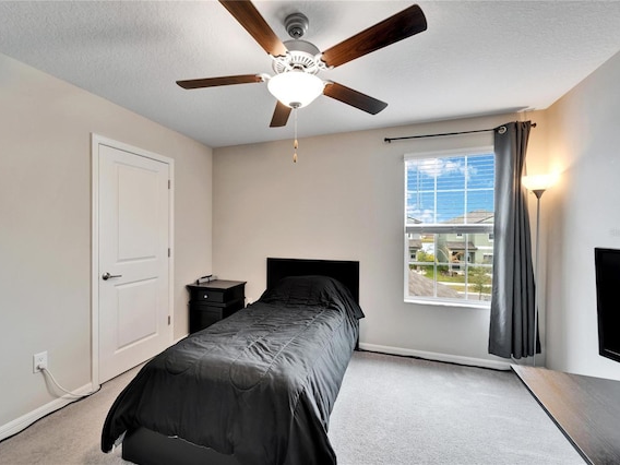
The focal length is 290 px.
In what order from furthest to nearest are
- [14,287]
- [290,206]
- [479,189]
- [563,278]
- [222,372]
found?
[290,206] > [479,189] > [563,278] > [14,287] > [222,372]

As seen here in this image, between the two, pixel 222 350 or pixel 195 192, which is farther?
pixel 195 192

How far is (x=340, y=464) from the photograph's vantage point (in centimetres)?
165

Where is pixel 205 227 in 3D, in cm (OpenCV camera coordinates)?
(-139, -7, 377)

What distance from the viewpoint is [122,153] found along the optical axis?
2601 mm

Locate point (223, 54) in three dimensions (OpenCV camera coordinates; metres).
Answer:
(-0.56, -1.14, 1.82)

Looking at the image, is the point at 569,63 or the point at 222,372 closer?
the point at 222,372

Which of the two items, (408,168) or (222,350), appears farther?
(408,168)

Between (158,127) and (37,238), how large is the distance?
158cm

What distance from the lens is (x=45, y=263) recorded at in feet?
6.63

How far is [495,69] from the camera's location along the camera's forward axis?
2.05 m

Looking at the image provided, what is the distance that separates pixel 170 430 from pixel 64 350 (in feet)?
4.44

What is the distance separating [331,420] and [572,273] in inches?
86.3

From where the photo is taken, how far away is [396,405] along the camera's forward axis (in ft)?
7.29

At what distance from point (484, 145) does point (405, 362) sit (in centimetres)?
229

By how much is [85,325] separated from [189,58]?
7.29ft

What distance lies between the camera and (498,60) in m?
1.95

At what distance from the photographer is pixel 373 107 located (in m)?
1.83

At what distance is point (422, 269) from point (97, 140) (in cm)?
331

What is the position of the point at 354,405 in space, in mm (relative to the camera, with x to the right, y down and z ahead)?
(330, 1313, 2208)

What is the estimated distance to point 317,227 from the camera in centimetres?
344

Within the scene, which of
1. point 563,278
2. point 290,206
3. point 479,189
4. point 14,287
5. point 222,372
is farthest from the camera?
point 290,206

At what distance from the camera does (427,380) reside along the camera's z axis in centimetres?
261
